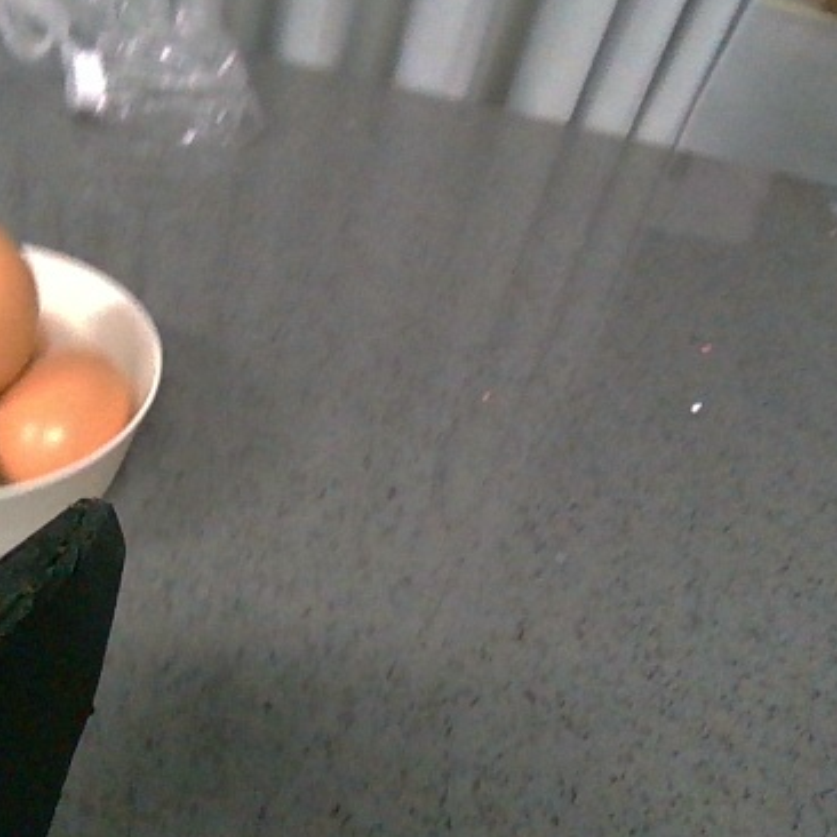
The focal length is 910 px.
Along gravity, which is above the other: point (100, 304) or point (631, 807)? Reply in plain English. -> The one that's higher is point (100, 304).
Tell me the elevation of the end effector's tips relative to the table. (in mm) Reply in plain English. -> The fingertips are 166 mm off the table.
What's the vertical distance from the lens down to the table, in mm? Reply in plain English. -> The lens's height over the table is 238 mm.
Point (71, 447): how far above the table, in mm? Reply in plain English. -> Measured up from the table, point (71, 447) is at 37 mm.
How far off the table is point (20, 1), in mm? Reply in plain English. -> Point (20, 1) is 29 mm above the table.
